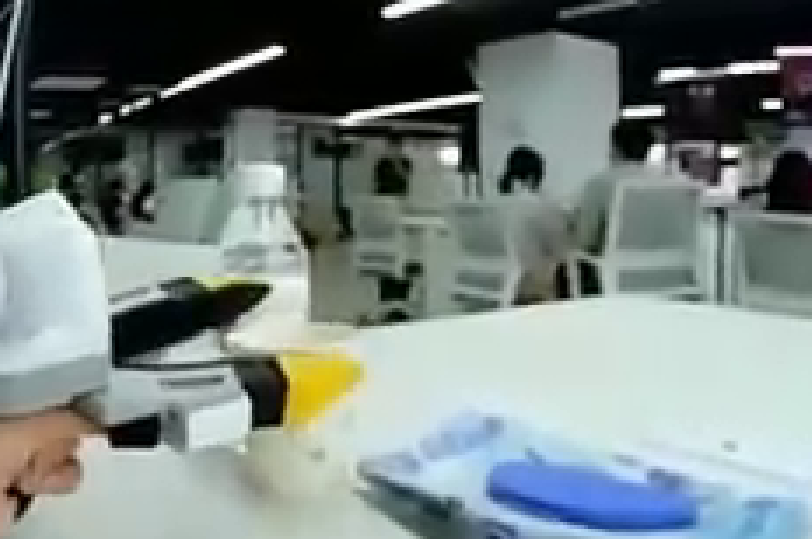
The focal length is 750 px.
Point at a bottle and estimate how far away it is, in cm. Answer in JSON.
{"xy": [264, 250], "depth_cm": 45.1}
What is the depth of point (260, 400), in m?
0.335
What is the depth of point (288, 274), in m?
0.449
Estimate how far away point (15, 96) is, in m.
0.793
